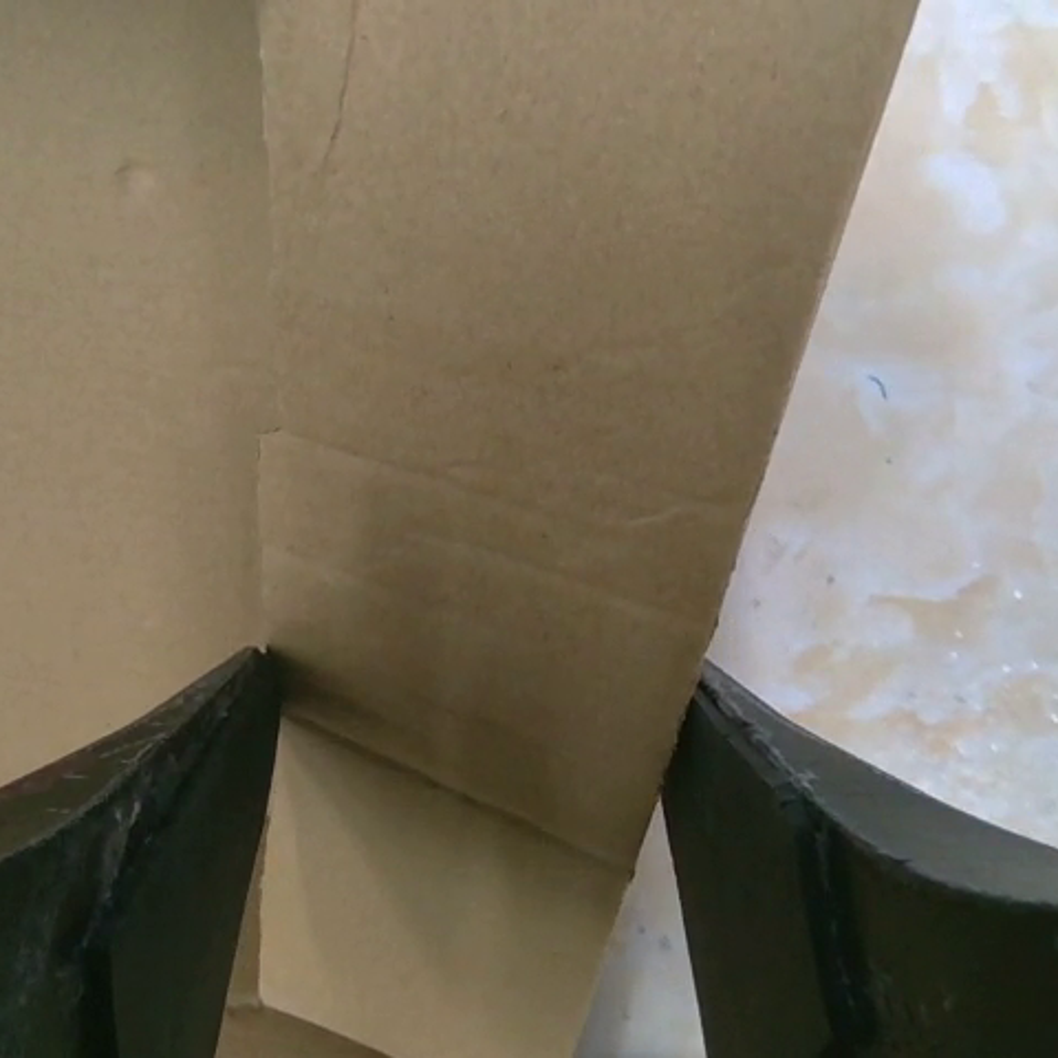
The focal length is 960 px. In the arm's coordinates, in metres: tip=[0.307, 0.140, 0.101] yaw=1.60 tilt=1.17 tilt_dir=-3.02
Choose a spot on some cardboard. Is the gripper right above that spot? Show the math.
Cardboard: pixel (148, 331)
Going straight down, the gripper lands at: (464, 666)
Offset right in the picture: about -0.049 m
Offset up in the picture: about 0.053 m
Picture right, in the arm's axes = (cos(yaw), sin(yaw)) = (cos(1.60), sin(1.60)) = (-0.029, 1.000)
Picture up, in the arm's axes = (-sin(yaw), cos(yaw)) = (-1.000, -0.029)
Move = offset right * picture right + offset up * picture up = -0.049 * (-0.029, 1.000) + 0.053 * (-1.000, -0.029) = (-0.052, -0.051) m
Goal = tip + move = (0.307, 0.140) + (-0.052, -0.051) = (0.255, 0.089) m
Distance to move = sqrt((-0.052)^2 + (-0.051)^2) = 0.073 m
Lined up (within 0.02 m)? 0.073 >= 0.02, so no
